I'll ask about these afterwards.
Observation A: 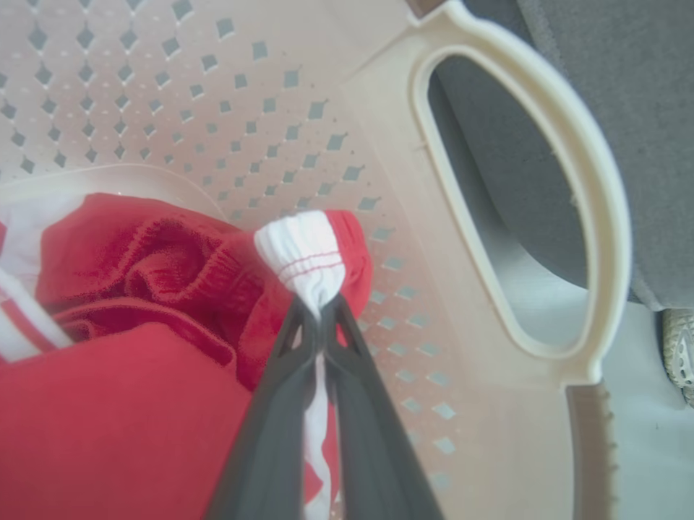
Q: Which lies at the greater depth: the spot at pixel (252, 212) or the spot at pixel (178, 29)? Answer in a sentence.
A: Measured from the camera, the farther of the spot at pixel (252, 212) and the spot at pixel (178, 29) is the spot at pixel (252, 212).
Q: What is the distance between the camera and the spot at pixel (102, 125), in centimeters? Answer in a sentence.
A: From the lens, the spot at pixel (102, 125) is about 13.1 cm away.
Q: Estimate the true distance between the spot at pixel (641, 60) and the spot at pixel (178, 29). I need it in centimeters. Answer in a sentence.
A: The estimated distance from the spot at pixel (178, 29) to the spot at pixel (641, 60) is 21.2 cm.
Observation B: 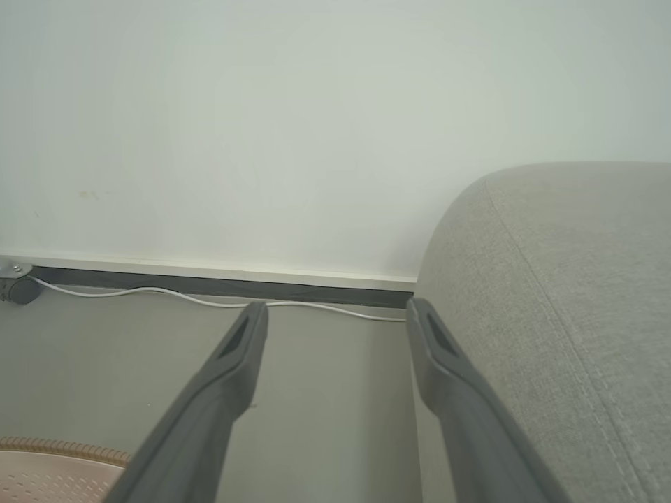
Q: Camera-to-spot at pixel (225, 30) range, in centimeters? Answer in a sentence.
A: The picture puts the spot at pixel (225, 30) at a depth of 44.2 cm.
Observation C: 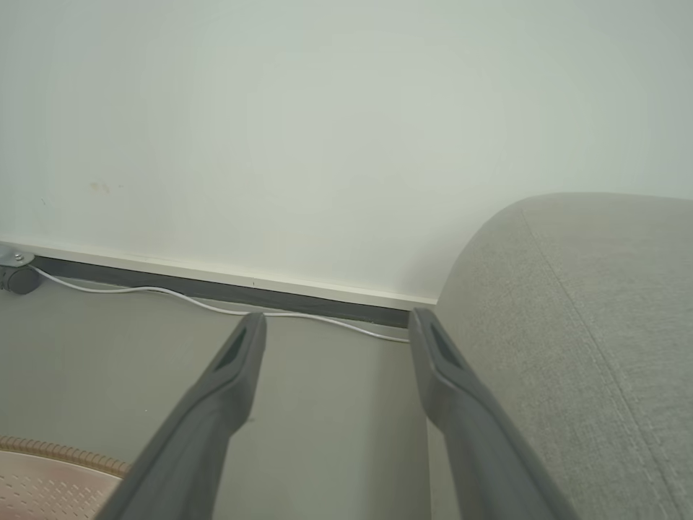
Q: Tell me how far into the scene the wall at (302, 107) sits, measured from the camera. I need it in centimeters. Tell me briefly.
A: The depth of the wall at (302, 107) is 48.2 cm.
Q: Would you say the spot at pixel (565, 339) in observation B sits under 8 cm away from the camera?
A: Nope.
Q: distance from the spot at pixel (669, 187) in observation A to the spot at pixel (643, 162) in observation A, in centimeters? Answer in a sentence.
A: The straight-line distance between the spot at pixel (669, 187) in observation A and the spot at pixel (643, 162) in observation A is 1.9 cm.
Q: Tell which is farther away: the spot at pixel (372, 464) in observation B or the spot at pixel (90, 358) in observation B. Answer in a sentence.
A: Between the spot at pixel (372, 464) in observation B and the spot at pixel (90, 358) in observation B, the object deeper in the scene is the spot at pixel (90, 358) in observation B.
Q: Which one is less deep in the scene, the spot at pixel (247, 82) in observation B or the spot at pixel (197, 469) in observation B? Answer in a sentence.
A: The nearer to the camera, of the spot at pixel (247, 82) in observation B and the spot at pixel (197, 469) in observation B, is the spot at pixel (197, 469) in observation B.
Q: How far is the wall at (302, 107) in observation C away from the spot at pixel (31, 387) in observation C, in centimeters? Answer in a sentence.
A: From the wall at (302, 107) in observation C to the spot at pixel (31, 387) in observation C it is 56.9 cm.
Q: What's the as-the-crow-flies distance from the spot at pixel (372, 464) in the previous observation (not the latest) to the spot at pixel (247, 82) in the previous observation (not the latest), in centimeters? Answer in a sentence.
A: The vector from the spot at pixel (372, 464) in the previous observation (not the latest) to the spot at pixel (247, 82) in the previous observation (not the latest) has a length of 52.9 cm.
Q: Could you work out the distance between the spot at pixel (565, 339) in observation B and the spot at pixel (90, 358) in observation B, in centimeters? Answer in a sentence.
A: Measured in 3D, the distance from the spot at pixel (565, 339) in observation B to the spot at pixel (90, 358) in observation B is 67.5 cm.
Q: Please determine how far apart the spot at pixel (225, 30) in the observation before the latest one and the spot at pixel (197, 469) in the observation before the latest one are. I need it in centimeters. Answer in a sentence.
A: The 3D distance between the spot at pixel (225, 30) in the observation before the latest one and the spot at pixel (197, 469) in the observation before the latest one comes to 50.8 cm.
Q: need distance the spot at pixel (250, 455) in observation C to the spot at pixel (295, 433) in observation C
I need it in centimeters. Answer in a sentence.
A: Measured point to point, the spot at pixel (250, 455) in observation C and the spot at pixel (295, 433) in observation C are 6.5 cm apart.
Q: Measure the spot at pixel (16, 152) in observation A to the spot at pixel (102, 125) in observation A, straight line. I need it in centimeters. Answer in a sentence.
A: distance from the spot at pixel (16, 152) in observation A to the spot at pixel (102, 125) in observation A is roughly 4.0 cm
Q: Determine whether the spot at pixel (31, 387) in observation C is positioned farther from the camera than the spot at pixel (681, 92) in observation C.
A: Yep.
